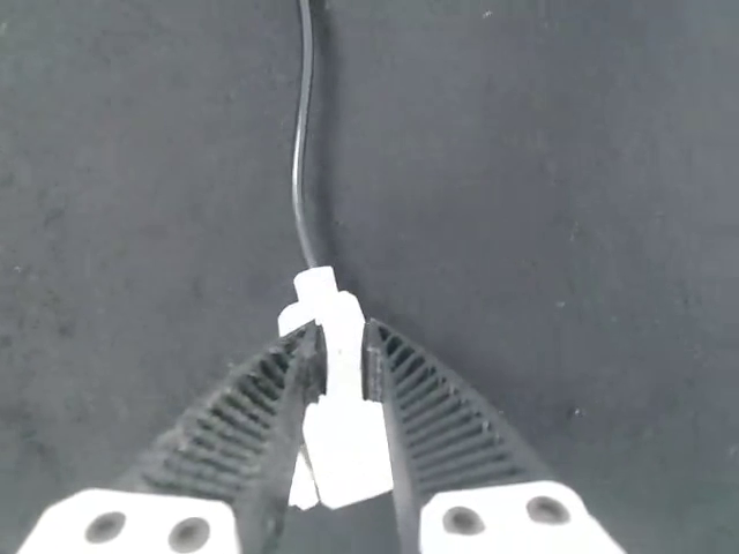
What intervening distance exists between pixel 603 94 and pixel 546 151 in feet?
0.080

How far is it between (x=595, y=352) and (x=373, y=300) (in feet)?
0.233

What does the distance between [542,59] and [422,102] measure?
38 millimetres

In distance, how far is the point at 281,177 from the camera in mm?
142

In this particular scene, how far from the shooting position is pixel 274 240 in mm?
143

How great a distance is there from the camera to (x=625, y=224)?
157mm

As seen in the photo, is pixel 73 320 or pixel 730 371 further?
pixel 730 371

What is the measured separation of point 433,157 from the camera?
147 millimetres

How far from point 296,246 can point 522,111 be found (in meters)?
0.075

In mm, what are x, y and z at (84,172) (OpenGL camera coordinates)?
(-72, 25, -137)

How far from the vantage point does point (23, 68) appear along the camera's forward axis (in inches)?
5.28

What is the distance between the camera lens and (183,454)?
0.087 meters

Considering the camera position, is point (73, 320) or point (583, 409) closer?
point (73, 320)

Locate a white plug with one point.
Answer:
(335, 398)

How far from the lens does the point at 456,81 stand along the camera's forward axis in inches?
5.78

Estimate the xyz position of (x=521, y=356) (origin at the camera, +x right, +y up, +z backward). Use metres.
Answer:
(0.047, -0.026, -0.155)

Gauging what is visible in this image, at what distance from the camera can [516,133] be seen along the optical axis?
15.0 centimetres
